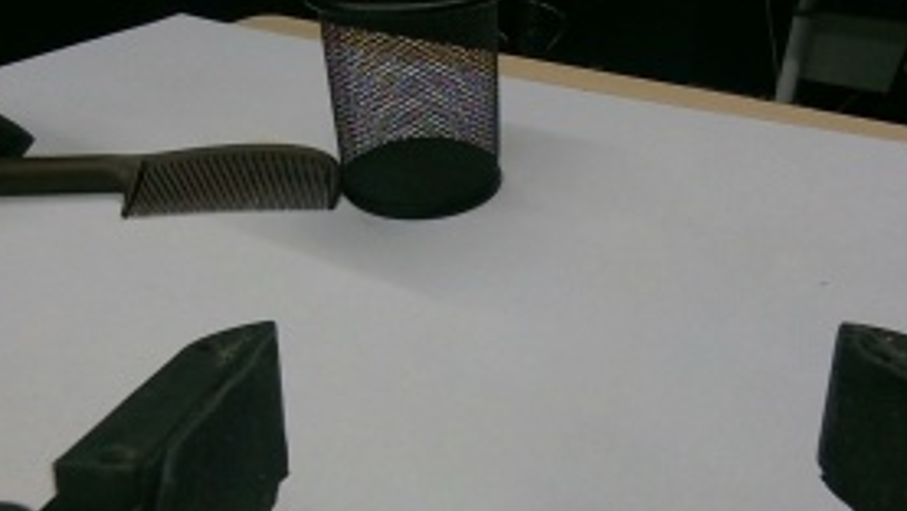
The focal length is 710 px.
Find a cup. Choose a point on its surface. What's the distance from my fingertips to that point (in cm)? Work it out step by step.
Where the fingertips would meet: pixel (546, 358), depth ~ 11.2 cm
Cup: pixel (407, 14), depth ~ 28.2 cm
Ahead = object depth - fingertip depth = 28.2 - 11.2 = 17.0 cm
Right of the fingertips ~ -4.2 cm
Down from the fingertips ~ -12.6 cm
Distance = sqrt(ahead**2 + right**2 + down**2) = sqrt(17.0**2 + (-4.2)**2 + (-12.6)**2) = 21.6 cm
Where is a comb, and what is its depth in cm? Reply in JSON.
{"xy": [263, 178], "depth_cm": 37.1}
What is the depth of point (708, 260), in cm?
31.2
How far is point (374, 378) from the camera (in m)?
0.256
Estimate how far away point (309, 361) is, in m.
0.263
